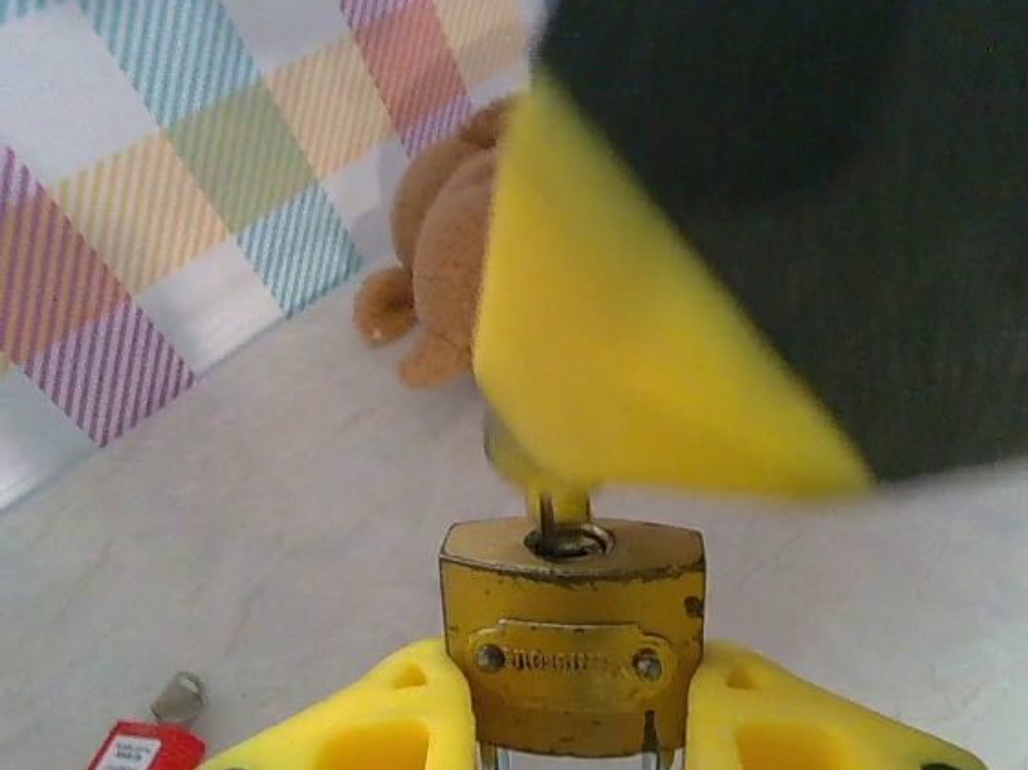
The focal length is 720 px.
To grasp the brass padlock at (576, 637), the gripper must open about 3.0 cm.
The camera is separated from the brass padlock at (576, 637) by 7.8 cm.
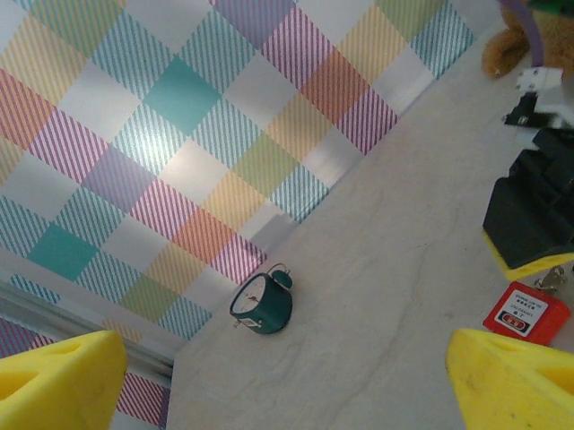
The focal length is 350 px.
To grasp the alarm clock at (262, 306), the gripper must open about 8.9 cm.
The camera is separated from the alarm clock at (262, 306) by 49.7 cm.
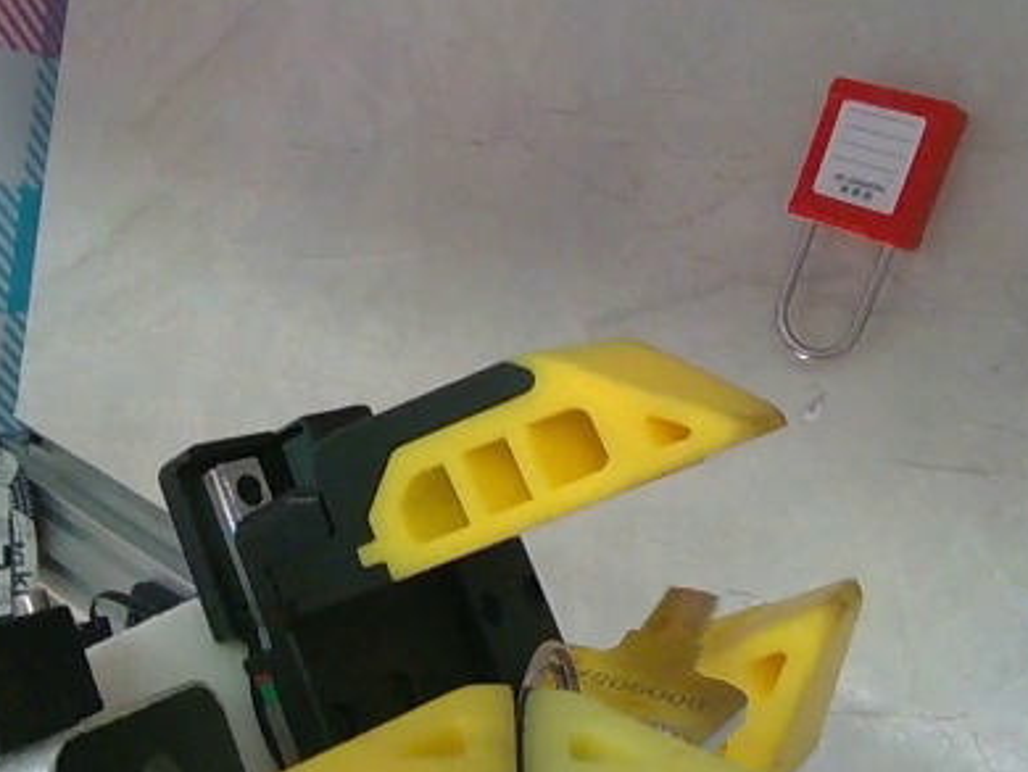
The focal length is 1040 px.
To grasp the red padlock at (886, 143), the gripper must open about 4.0 cm.
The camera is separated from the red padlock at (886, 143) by 31.3 cm.
